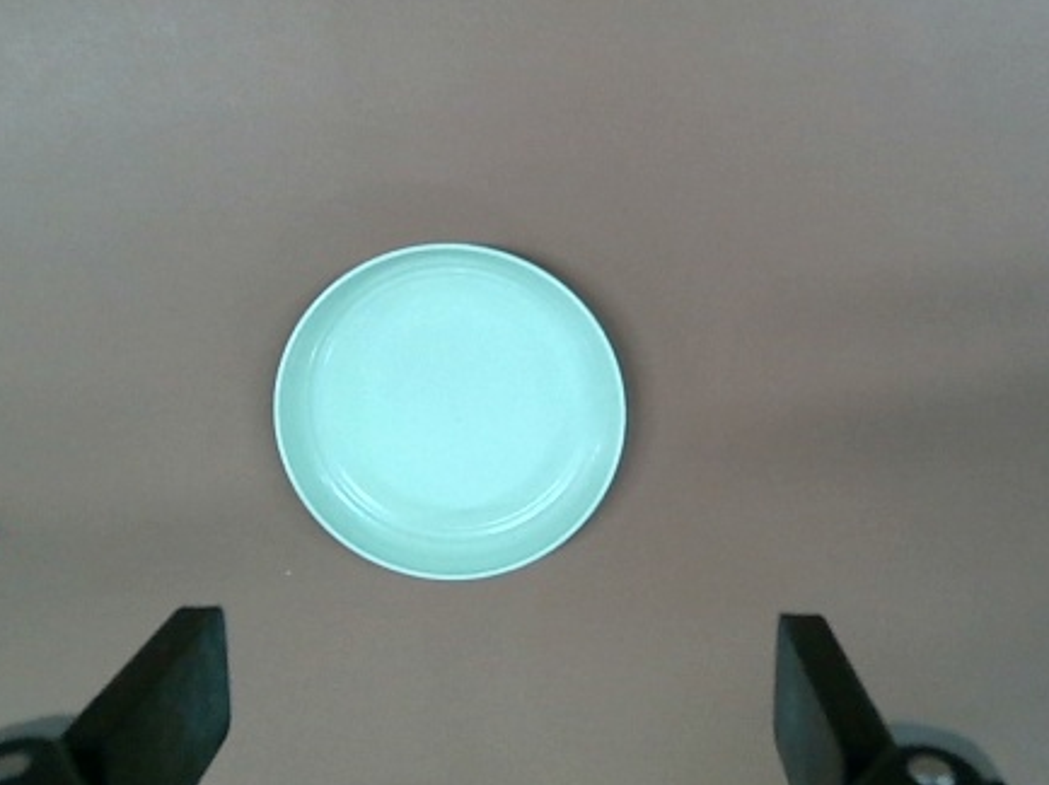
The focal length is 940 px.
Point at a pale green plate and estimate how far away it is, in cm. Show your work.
Position in the image: (450, 387)
Opposite edges: (276, 411), (624, 411)
Size in the image = 624 − 276 = 348 px
True size ≈ 19.8 cm
Depth = focal length × true size ÷ size in the image = 940 × 19.8 ÷ 348 = 53.5 cm
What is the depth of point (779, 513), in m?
0.56
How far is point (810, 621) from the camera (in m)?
0.14
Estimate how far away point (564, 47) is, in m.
0.52
